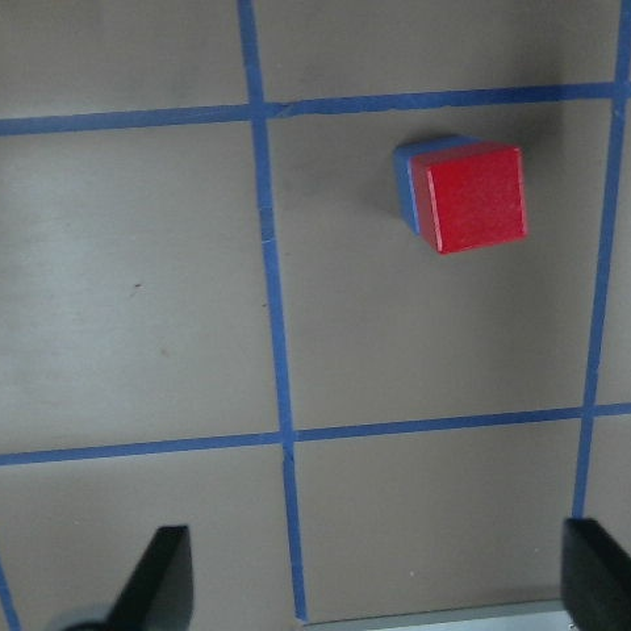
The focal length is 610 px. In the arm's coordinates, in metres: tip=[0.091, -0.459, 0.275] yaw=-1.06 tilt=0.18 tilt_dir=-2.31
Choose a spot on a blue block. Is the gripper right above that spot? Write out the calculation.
Blue block: at (405, 151)
Spot straight below the gripper: (320, 284)
Error right in the image ≈ 0.054 m
Error up in the image ≈ 0.090 m
Image right, in the arm's axes = (cos(yaw), sin(yaw)) = (cos(-1.06), sin(-1.06)) = (0.489, -0.872)
Image up, in the arm's axes = (-sin(yaw), cos(yaw)) = (0.872, 0.489)
Move = error right · image right + error up · image up = 0.054 · (0.489, -0.872) + 0.090 · (0.872, 0.489) = (0.105, -0.003) m
New position = tip + move = (0.091, -0.459) + (0.105, -0.003) = (0.196, -0.462) m
Distance to move = √(0.105² + (-0.003)²) = 0.105 m
Lined up (within 0.02 m)? 0.105 ≥ 0.02, so no
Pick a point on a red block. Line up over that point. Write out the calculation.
Red block: at (469, 184)
Spot straight below the gripper: (320, 284)
Error right in the image ≈ 0.076 m
Error up in the image ≈ 0.074 m
Image right, in the arm's axes = (cos(yaw), sin(yaw)) = (cos(-1.06), sin(-1.06)) = (0.489, -0.872)
Image up, in the arm's axes = (-sin(yaw), cos(yaw)) = (0.872, 0.489)
Move = error right · image right + error up · image up = 0.076 · (0.489, -0.872) + 0.074 · (0.872, 0.489) = (0.102, -0.030) m
New position = tip + move = (0.091, -0.459) + (0.102, -0.030) = (0.193, -0.489) m
Distance to move = √(0.102² + (-0.030)²) = 0.106 m
Lined up already (within 0.02 m)? 0.106 ≥ 0.02, so no
